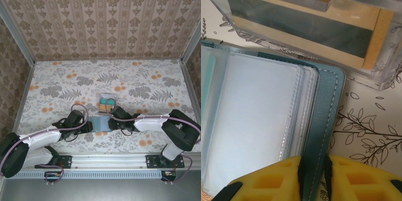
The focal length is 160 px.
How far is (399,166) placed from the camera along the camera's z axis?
0.078 meters

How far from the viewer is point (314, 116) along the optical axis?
0.089 m

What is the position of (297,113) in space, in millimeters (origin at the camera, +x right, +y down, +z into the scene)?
(-2, 7, 90)

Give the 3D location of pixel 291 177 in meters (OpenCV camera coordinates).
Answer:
(-0.004, 0.031, 0.067)

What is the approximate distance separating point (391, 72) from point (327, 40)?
0.108ft

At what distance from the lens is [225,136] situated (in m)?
0.110

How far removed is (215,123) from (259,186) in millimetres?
66

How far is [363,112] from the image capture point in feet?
0.278

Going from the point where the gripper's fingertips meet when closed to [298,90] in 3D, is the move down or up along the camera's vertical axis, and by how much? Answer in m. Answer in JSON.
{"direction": "up", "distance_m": 0.041}

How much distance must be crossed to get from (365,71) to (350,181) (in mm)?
50

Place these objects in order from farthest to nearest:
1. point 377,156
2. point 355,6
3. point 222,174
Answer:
point 222,174, point 377,156, point 355,6

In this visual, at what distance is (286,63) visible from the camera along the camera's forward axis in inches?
3.60

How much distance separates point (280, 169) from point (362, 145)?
0.044 metres

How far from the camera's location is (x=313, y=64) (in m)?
0.089

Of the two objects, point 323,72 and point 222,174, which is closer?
point 323,72

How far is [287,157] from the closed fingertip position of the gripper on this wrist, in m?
0.016

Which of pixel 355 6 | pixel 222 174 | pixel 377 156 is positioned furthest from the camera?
pixel 222 174

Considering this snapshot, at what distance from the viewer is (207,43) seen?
128 mm

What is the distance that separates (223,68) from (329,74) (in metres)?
0.070

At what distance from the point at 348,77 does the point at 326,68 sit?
0.013 meters

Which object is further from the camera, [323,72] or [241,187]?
[323,72]

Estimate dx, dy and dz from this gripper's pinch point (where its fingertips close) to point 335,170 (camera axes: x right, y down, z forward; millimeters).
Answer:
(7, -5, -22)

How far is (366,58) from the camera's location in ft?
0.233

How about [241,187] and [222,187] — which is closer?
[241,187]

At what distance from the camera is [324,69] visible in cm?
8.7

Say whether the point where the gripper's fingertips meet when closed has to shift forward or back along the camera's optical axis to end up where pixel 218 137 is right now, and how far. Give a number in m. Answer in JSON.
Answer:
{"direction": "forward", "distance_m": 0.019}

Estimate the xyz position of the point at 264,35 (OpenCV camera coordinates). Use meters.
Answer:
(-0.022, -0.039, 0.100)
